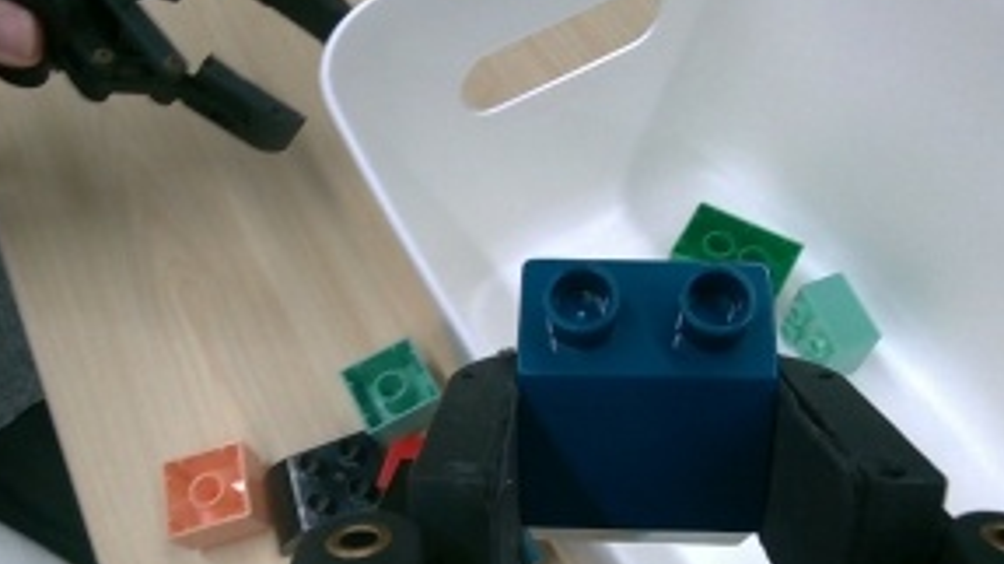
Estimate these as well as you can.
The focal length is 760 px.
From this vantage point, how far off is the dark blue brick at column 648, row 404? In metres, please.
0.095 m
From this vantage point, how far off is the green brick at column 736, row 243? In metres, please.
0.325 m
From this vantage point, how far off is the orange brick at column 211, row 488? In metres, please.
0.293 m
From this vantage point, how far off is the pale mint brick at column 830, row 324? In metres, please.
0.292 m
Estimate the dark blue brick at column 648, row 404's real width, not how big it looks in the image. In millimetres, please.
31 mm
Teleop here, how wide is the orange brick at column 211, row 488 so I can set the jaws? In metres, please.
0.036 m
